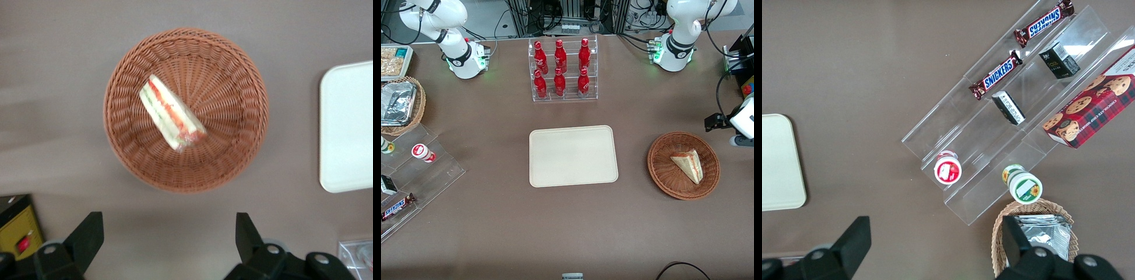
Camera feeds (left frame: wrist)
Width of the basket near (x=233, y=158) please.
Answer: Roughly 11.3 inches
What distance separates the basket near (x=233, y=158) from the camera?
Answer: Roughly 17.4 inches
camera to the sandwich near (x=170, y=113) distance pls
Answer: Roughly 13.8 inches
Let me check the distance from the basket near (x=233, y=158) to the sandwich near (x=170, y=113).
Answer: Roughly 6.5 inches
